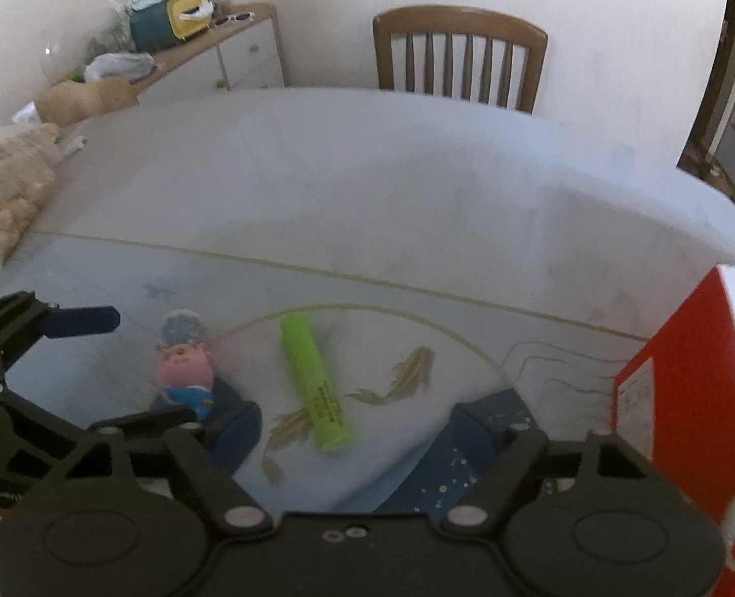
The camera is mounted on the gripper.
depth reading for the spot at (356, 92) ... 426 millimeters
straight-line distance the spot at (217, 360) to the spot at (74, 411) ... 122 millimeters
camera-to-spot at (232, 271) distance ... 261 millimeters
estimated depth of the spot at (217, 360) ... 218 millimeters
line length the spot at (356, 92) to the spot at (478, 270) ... 311 millimeters
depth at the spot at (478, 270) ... 249 millimeters
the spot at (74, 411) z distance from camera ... 198 millimeters
